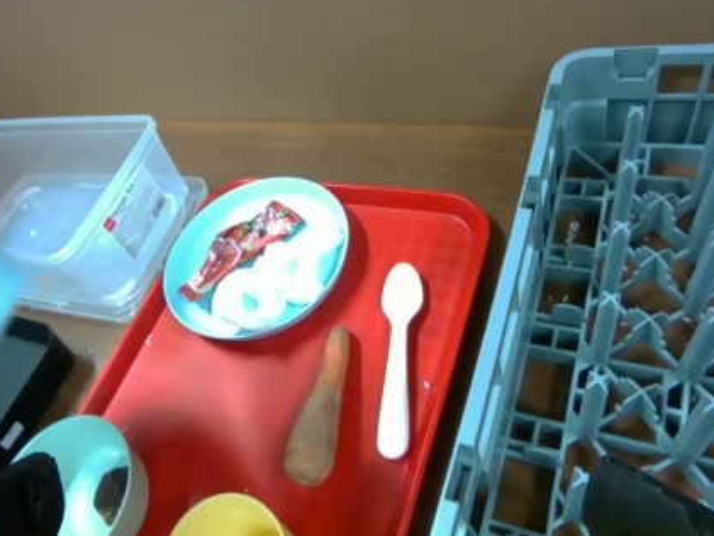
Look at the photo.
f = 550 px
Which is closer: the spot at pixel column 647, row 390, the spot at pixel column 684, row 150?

the spot at pixel column 647, row 390

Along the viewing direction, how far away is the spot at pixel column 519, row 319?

357 millimeters

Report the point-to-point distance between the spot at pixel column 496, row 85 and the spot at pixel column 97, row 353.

454 millimeters

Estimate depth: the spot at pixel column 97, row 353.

513 millimeters

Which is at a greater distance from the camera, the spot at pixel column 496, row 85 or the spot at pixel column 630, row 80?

the spot at pixel column 496, row 85

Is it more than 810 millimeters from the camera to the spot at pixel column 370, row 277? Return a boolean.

false

